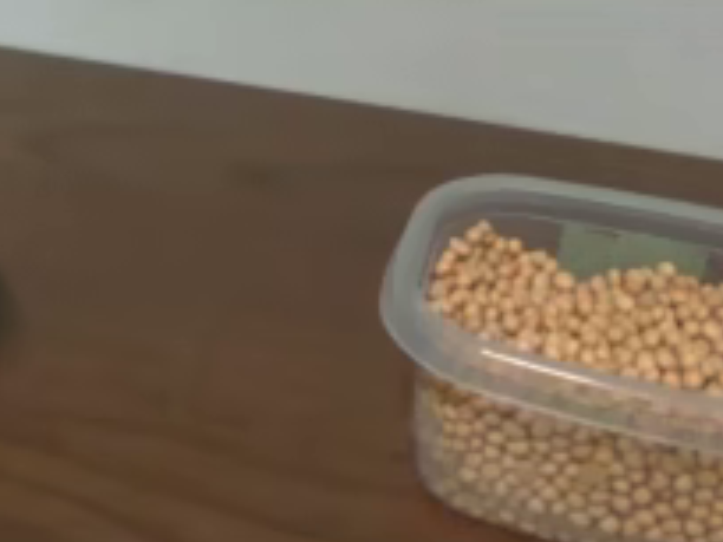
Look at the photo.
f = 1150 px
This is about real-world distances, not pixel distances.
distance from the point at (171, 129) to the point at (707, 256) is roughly 28.4 cm
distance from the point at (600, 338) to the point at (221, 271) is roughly 16.9 cm
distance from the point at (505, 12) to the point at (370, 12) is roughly 6.9 cm
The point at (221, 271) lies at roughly 46.6 cm from the camera.
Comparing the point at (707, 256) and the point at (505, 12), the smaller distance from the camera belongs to the point at (707, 256).
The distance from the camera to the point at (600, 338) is 36.1 cm.
